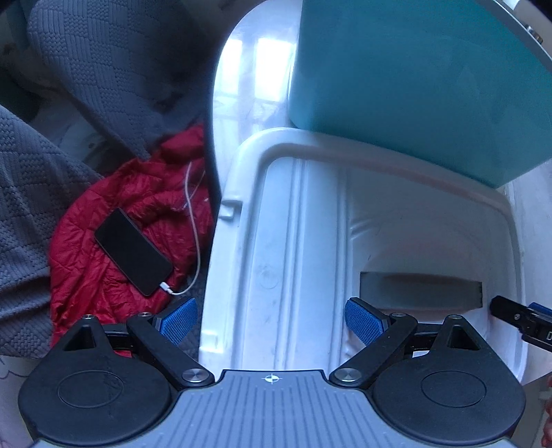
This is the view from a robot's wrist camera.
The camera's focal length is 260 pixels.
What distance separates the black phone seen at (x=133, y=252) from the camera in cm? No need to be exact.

The black phone seen at (x=133, y=252) lies at roughly 43 cm from the camera.

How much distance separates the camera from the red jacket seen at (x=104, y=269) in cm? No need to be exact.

Looking through the camera, the red jacket seen at (x=104, y=269) is about 40 cm away.

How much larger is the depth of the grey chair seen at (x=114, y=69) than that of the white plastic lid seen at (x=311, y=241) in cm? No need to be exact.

Relative to the white plastic lid seen at (x=311, y=241), the grey chair seen at (x=114, y=69) is further back by 22 cm.

